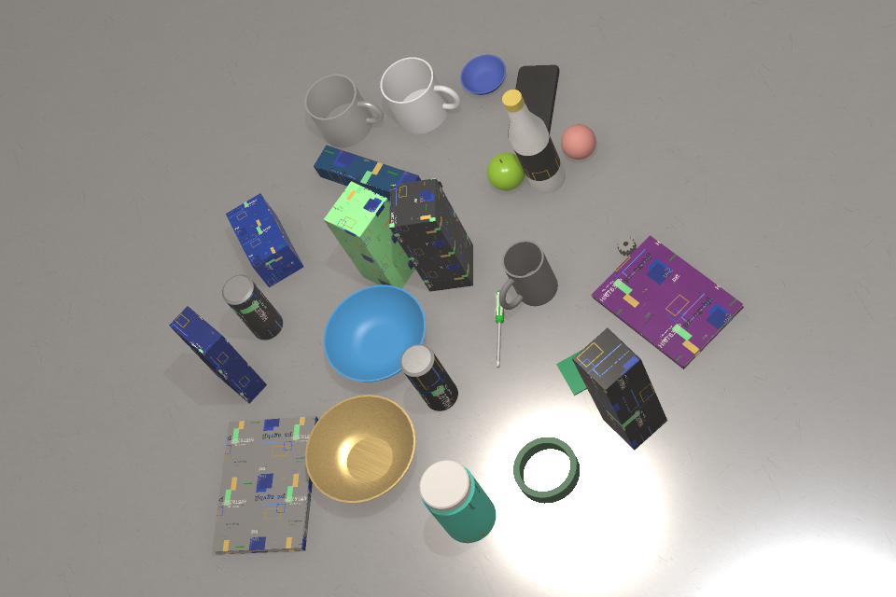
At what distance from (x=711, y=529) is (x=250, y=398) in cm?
76.9

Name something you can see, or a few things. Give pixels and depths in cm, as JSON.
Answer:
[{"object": "box", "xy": [621, 388], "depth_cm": 226.6}, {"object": "gear", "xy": [626, 245], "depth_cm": 258.0}]

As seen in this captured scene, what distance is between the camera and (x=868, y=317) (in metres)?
2.41

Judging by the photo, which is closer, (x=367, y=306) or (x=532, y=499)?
(x=532, y=499)

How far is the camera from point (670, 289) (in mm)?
2512

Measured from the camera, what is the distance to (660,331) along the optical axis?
8.148 ft

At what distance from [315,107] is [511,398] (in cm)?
65.5

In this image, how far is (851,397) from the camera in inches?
92.91

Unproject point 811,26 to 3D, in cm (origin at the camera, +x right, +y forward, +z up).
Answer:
(58.6, 267.3, 43.8)

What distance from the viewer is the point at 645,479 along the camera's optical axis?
7.847ft

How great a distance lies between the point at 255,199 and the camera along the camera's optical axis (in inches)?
107.84

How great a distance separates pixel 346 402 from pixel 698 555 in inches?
23.11

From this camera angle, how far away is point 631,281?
99.92 inches

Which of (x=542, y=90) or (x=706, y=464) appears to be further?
(x=542, y=90)

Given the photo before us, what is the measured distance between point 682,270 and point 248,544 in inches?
30.62

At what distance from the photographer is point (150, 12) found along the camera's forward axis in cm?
311.3

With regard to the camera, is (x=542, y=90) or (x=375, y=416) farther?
(x=542, y=90)

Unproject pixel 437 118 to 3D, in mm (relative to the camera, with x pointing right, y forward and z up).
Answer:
(-18, 2781, 301)
